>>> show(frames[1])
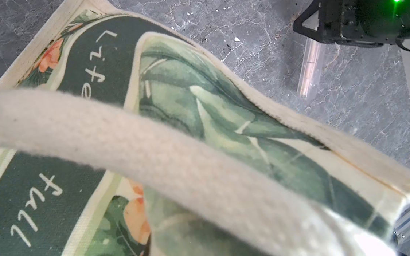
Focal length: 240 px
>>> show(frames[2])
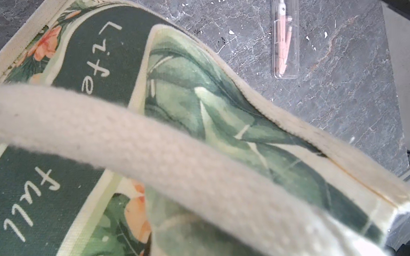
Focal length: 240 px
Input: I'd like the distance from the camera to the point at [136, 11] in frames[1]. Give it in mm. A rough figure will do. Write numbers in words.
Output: two hundred ninety-six millimetres
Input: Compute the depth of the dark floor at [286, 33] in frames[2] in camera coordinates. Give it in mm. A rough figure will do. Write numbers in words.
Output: four hundred twenty-four millimetres
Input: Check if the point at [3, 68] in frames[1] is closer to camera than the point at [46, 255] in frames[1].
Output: no
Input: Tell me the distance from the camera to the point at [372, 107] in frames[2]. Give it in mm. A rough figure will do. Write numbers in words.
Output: five hundred fifty-three millimetres
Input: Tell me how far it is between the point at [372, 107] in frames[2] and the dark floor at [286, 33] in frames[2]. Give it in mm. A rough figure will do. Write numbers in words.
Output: two hundred sixty millimetres
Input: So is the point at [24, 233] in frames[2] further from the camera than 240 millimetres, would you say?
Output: no
